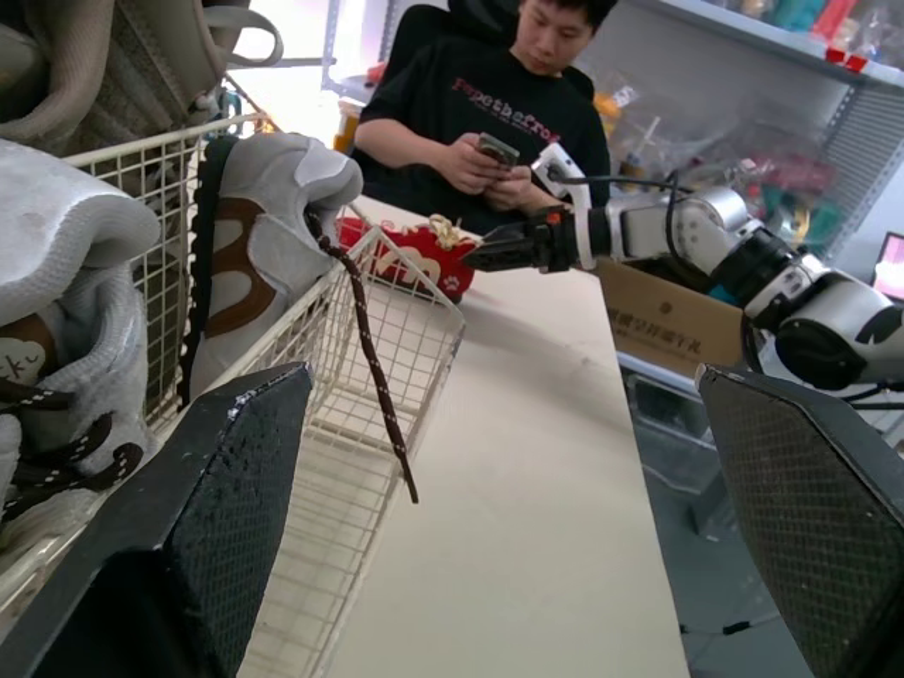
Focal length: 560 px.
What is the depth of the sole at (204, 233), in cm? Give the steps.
True span ≈ 12.0 cm
Endpoints: (178, 392), (221, 137)
Span in the image = √((221 − 178)² + (392 − 137)²) = 259 px
Depth = focal length × true span / span in the image = 560 × 12.0 / 259 = 25.9 cm
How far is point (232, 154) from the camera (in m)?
0.25
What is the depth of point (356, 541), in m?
0.32
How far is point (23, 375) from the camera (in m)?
0.14
